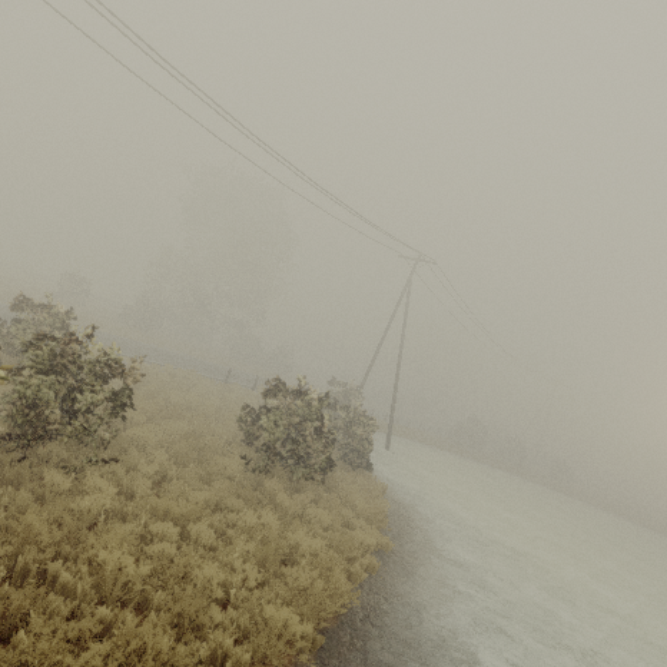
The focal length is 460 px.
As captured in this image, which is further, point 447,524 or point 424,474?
point 424,474

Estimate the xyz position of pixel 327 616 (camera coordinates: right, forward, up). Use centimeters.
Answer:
(-10, 627, -410)

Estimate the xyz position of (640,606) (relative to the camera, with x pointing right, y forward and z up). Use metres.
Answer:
(10.71, 16.37, -9.68)

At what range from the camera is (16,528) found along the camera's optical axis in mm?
5030

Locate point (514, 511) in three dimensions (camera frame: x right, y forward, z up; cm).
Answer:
(982, 2537, -991)

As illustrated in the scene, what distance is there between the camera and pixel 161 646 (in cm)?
414

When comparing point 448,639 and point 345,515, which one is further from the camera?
point 345,515

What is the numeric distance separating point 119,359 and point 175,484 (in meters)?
2.78

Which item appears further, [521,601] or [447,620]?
[521,601]

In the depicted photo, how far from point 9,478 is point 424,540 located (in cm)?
1071

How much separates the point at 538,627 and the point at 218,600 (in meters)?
8.13

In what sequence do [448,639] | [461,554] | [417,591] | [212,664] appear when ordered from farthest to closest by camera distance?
1. [461,554]
2. [417,591]
3. [448,639]
4. [212,664]

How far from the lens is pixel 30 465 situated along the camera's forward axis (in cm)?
709

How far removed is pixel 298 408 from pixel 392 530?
446 cm

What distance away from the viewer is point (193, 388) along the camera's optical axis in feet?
69.6

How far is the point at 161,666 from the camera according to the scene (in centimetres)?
425

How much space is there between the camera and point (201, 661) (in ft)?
15.7

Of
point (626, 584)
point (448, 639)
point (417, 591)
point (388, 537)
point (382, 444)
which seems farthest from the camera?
point (382, 444)

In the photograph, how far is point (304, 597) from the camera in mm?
6490

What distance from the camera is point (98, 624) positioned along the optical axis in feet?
14.2

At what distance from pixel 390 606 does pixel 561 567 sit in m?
12.1

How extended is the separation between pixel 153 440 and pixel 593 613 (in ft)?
43.1
